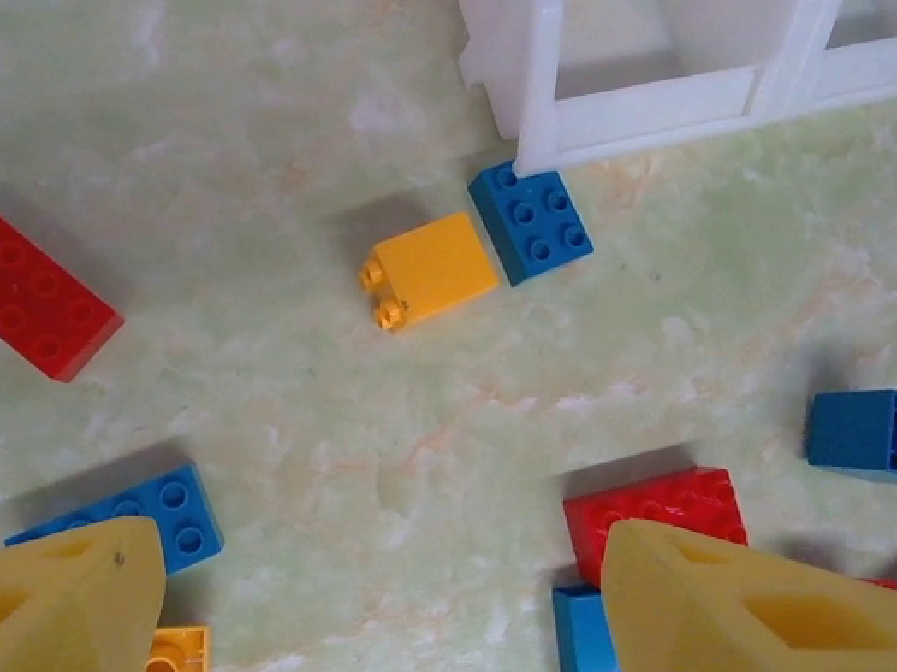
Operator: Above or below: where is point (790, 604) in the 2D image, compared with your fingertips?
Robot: Below.
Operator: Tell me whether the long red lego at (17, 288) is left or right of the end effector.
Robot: Left.
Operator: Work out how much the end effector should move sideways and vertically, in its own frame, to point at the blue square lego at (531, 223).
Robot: Right: 5.8 cm, down: 3.1 cm.
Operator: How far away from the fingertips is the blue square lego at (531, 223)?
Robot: 19.3 cm.
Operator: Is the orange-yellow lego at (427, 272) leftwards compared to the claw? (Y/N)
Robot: N.
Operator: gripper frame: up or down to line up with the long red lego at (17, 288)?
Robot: Down.
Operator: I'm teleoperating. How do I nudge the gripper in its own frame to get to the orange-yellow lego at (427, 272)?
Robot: Right: 1.5 cm, down: 3.9 cm, forward: 15.3 cm.
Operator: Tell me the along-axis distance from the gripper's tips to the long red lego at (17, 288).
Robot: 13.5 cm.
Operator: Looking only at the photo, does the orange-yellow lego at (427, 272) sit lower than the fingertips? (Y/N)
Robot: N.
